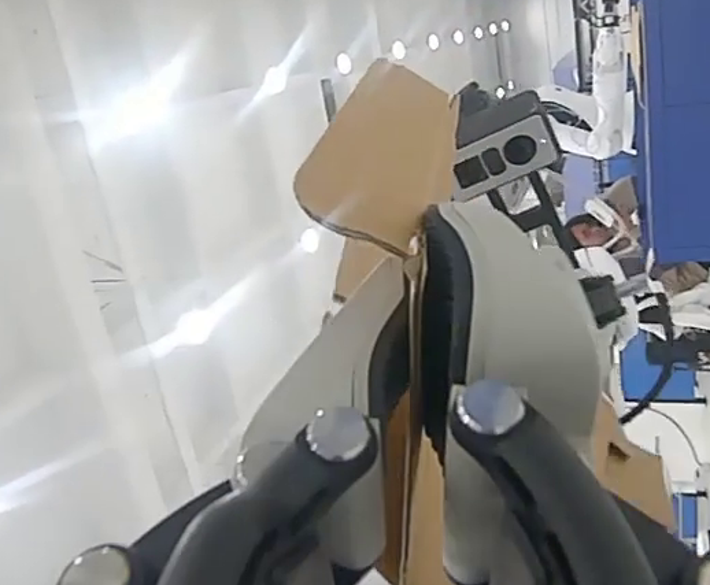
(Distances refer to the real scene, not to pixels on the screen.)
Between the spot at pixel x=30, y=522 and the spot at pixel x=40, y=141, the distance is two hundred fifty-five centimetres.
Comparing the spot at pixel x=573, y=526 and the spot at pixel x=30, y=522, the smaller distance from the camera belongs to the spot at pixel x=573, y=526.
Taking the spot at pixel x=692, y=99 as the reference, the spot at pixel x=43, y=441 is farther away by three hundred forty-seven centimetres.
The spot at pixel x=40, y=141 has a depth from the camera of four hundred fifty-nine centimetres.
